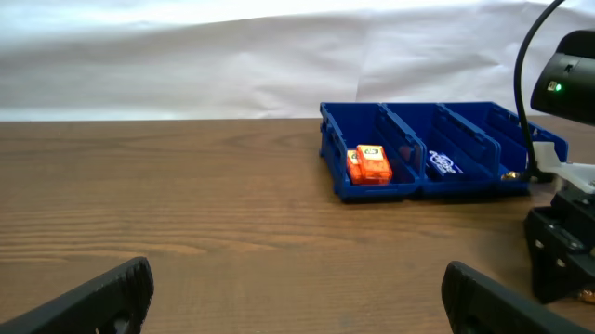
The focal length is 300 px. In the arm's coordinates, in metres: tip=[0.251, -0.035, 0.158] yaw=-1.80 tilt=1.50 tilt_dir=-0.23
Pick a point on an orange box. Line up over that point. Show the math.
Orange box: at (375, 166)
Going straight down, the gripper lands: below the image
Gap right in the image ≈ 0.094 m
Gap up in the image ≈ 0.275 m
Image right, in the arm's axes = (cos(yaw), sin(yaw)) = (cos(-1.80), sin(-1.80)) = (-0.227, -0.974)
Image up, in the arm's axes = (-sin(yaw), cos(yaw)) = (0.974, -0.227)
Move = gap right · image right + gap up · image up = 0.094 · (-0.227, -0.974) + 0.275 · (0.974, -0.227) = (0.247, -0.154) m
New position = tip + move = (0.251, -0.035) + (0.247, -0.154) = (0.498, -0.189) m
Distance to move = √(0.247² + (-0.154)²) = 0.291 m
Lined up before moving (within 0.02 m)? 0.291 ≥ 0.02, so no
